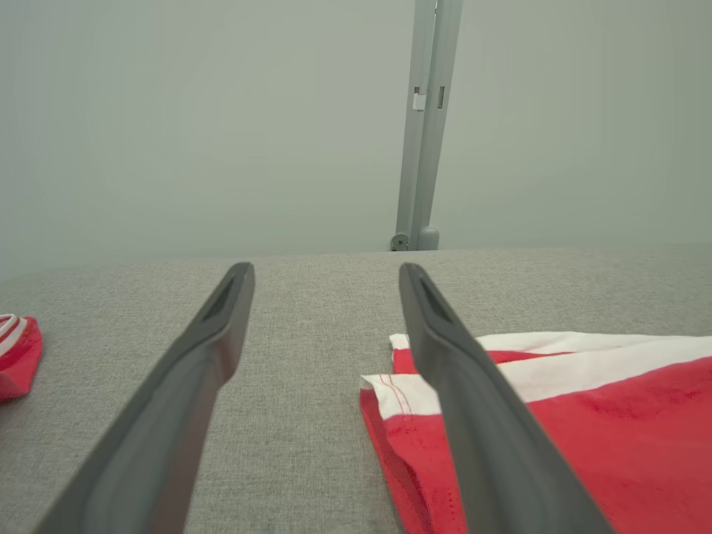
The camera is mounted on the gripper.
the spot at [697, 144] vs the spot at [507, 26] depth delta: 152 mm
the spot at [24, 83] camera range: 482 mm
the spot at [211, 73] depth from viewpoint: 525 mm
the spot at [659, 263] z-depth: 399 mm
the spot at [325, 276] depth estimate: 347 mm
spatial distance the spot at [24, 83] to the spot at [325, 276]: 575 mm
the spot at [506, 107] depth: 637 mm
